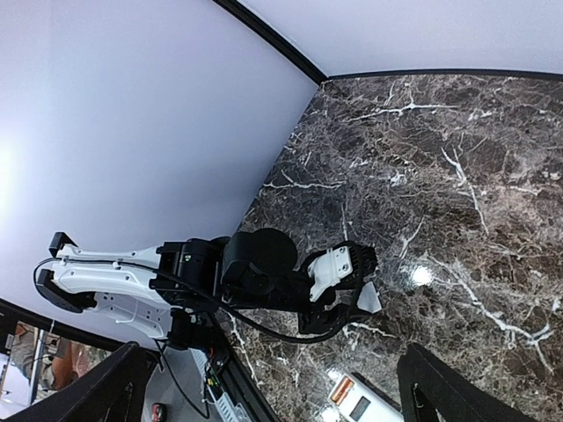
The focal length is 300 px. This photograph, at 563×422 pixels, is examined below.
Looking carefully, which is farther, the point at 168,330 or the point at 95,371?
the point at 168,330

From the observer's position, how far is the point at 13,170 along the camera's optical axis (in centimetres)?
53.5

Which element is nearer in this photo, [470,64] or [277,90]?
[470,64]

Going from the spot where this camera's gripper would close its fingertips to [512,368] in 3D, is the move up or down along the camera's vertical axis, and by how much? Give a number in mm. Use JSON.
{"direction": "down", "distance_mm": 124}

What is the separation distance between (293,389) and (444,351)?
0.264 meters

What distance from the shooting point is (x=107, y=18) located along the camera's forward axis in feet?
1.798

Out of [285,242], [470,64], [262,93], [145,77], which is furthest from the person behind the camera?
[262,93]

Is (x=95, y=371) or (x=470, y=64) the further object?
(x=470, y=64)

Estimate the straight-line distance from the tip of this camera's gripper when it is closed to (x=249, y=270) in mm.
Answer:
220

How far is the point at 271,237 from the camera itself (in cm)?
31.8

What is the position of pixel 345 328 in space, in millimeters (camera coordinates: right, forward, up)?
(112, 438, -181)

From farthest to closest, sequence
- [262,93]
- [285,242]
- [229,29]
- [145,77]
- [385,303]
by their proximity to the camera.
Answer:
[262,93]
[229,29]
[145,77]
[385,303]
[285,242]

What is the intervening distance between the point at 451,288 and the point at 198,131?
665mm

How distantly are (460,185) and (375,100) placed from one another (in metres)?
0.306

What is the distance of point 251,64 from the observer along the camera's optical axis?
2.501 ft

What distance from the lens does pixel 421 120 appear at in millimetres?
485

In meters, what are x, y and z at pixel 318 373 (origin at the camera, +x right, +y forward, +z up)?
(0.072, 0.434, -0.259)

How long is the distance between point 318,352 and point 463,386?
1.426 feet

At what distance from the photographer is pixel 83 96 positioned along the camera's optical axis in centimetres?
58.0

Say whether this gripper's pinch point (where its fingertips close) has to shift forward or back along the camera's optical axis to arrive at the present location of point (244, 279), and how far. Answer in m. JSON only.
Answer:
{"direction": "forward", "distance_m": 0.228}

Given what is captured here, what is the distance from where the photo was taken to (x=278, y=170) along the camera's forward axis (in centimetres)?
78.5

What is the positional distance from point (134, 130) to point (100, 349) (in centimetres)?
69.1

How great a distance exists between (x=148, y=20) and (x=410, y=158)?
674mm

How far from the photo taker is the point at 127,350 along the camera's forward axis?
8.3cm

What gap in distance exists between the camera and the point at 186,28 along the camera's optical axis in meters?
0.650

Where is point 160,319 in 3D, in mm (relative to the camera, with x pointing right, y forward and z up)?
(-236, 576, -226)

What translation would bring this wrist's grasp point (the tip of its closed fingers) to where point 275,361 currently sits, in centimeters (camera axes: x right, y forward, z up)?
(0.4, 41.6, -22.4)
